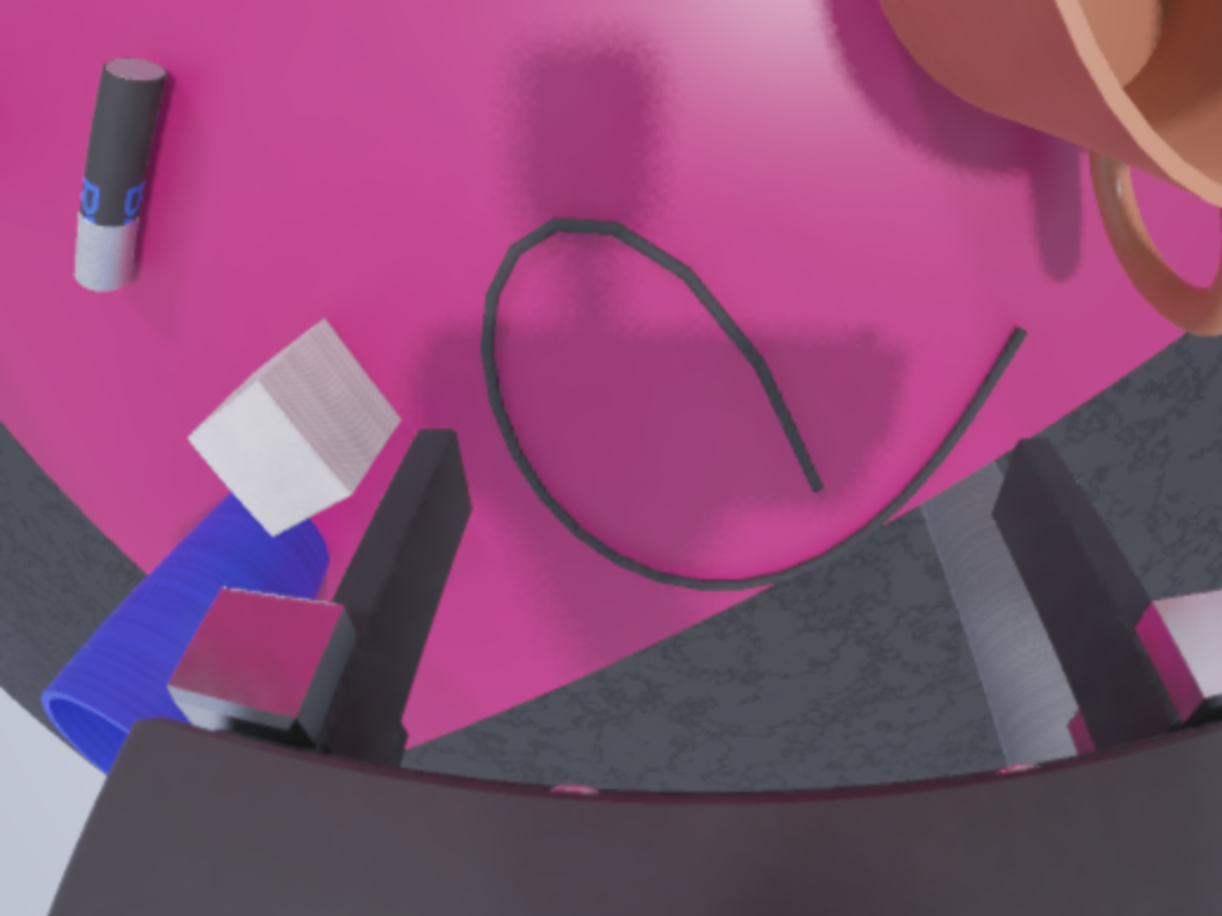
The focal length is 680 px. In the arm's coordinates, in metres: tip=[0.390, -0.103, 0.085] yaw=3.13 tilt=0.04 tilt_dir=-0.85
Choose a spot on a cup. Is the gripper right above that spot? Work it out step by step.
Cup: pixel (170, 618)
Spot straight below the gripper: (729, 285)
Error right in the image ≈ -0.158 m
Error up in the image ≈ -0.072 m
Image right, in the arm's axes = (cos(yaw), sin(yaw)) = (cos(3.13), sin(3.13)) = (-1.000, 0.012)
Image up, in the arm's axes = (-sin(yaw), cos(yaw)) = (-0.012, -1.000)
Move = error right × image right + error up × image up = -0.158 × (-1.000, 0.012) + (-0.072) × (-0.012, -1.000) = (0.159, 0.070) m
New position = tip + move = (0.390, -0.103) + (0.159, 0.070) = (0.549, -0.033) m
Length of the move = √(0.159² + 0.070²) = 0.174 m
Lined up (within 0.02 m)? 0.174 ≥ 0.02, so no
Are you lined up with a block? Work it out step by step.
Block: pixel (297, 432)
Spot straight below the gripper: (729, 285)
Error right in the image ≈ -0.109 m
Error up in the image ≈ -0.024 m
Image right, in the arm's axes = (cos(yaw), sin(yaw)) = (cos(3.13), sin(3.13)) = (-1.000, 0.012)
Image up, in the arm's axes = (-sin(yaw), cos(yaw)) = (-0.012, -1.000)
Move = error right × image right + error up × image up = -0.109 × (-1.000, 0.012) + (-0.024) × (-0.012, -1.000) = (0.109, 0.023) m
New position = tip + move = (0.390, -0.103) + (0.109, 0.023) = (0.499, -0.080) m
Length of the move = √(0.109² + 0.023²) = 0.111 m
Lined up (within 0.02 m)? 0.111 ≥ 0.02, so no
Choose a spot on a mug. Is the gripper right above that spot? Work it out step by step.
Mug: pixel (1169, 20)
Spot straight below the gripper: (729, 285)
Error right in the image ≈ 0.111 m
Error up in the image ≈ 0.086 m
Image right, in the arm's axes = (cos(yaw), sin(yaw)) = (cos(3.13), sin(3.13)) = (-1.000, 0.012)
Image up, in the arm's axes = (-sin(yaw), cos(yaw)) = (-0.012, -1.000)
Move = error right × image right + error up × image up = 0.111 × (-1.000, 0.012) + 0.086 × (-0.012, -1.000) = (-0.112, -0.085) m
New position = tip + move = (0.390, -0.103) + (-0.112, -0.085) = (0.278, -0.188) m
Length of the move = √((-0.112)² + (-0.085)²) = 0.141 m
Lined up (within 0.02 m)? 0.141 ≥ 0.02, so no
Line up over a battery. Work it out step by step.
Battery: pixel (116, 170)
Spot straight below the gripper: (729, 285)
Error right in the image ≈ -0.173 m
Error up in the image ≈ 0.046 m
Image right, in the arm's axes = (cos(yaw), sin(yaw)) = (cos(3.13), sin(3.13)) = (-1.000, 0.012)
Image up, in the arm's axes = (-sin(yaw), cos(yaw)) = (-0.012, -1.000)
Move = error right × image right + error up × image up = -0.173 × (-1.000, 0.012) + 0.046 × (-0.012, -1.000) = (0.172, -0.048) m
New position = tip + move = (0.390, -0.103) + (0.172, -0.048) = (0.562, -0.151) m
Length of the move = √(0.172² + (-0.048)²) = 0.179 m
Lined up to begin with (within 0.02 m)? 0.179 ≥ 0.02, so no
